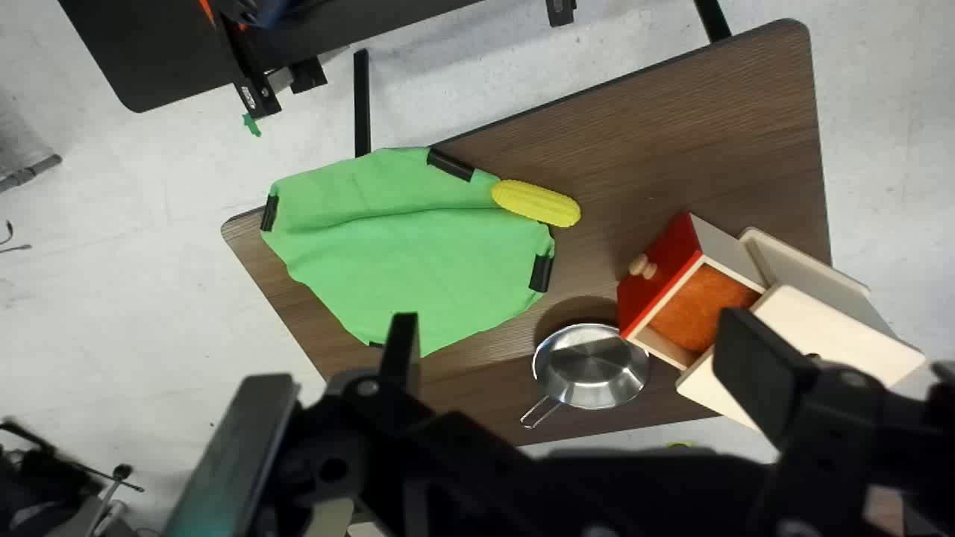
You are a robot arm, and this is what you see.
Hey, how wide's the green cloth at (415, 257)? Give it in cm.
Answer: I'd put it at 32.8 cm.
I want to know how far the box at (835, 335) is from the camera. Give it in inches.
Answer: 15.7 in.
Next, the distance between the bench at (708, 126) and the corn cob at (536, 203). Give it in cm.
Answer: 17.4 cm or so.
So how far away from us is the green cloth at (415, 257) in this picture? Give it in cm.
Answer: Roughly 63.2 cm from the viewpoint.
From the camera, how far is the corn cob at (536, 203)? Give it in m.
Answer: The depth is 0.553 m.
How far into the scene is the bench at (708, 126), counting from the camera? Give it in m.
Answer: 0.505 m from the camera.
